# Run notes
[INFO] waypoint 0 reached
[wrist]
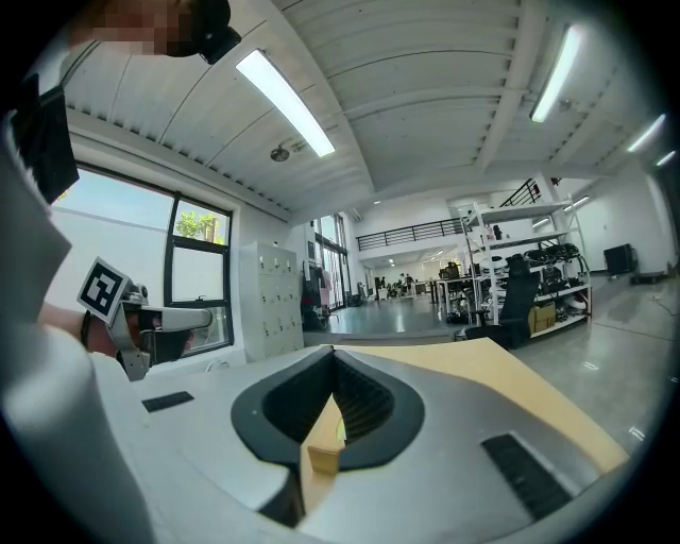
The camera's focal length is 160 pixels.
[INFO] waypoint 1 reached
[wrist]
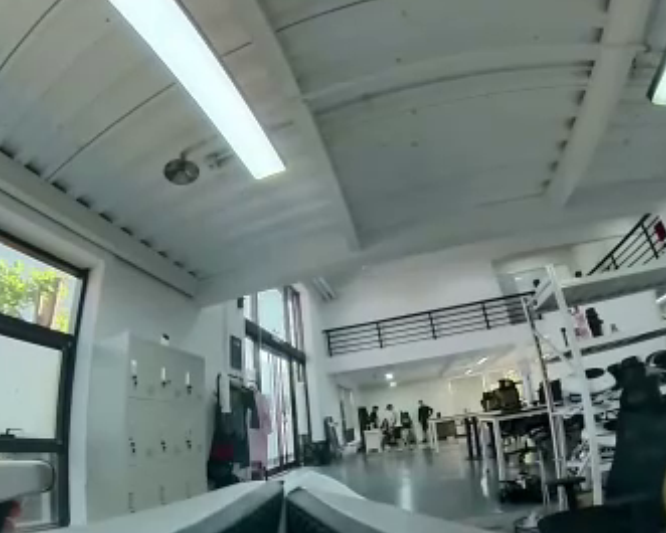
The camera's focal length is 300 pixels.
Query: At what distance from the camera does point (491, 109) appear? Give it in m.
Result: Point (491, 109) appears at a camera distance of 1.84 m.
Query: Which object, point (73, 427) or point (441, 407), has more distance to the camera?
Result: In this photo, of point (73, 427) and point (441, 407), the more distant one is point (441, 407).
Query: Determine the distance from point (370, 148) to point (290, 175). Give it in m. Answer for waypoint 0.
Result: As the crow flies, point (370, 148) to point (290, 175) is 1.16 m.
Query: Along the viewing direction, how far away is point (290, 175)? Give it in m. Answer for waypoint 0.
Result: Measured from the camera, point (290, 175) is 2.08 m away.
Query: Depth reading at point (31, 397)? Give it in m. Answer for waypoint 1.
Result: The camera depth at point (31, 397) is 1.35 m.
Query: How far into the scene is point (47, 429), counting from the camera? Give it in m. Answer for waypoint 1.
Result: Seen from the camera, point (47, 429) lies at a depth of 1.36 m.
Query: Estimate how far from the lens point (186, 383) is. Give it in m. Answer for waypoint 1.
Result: In camera coordinates, point (186, 383) has a depth of 2.03 m.
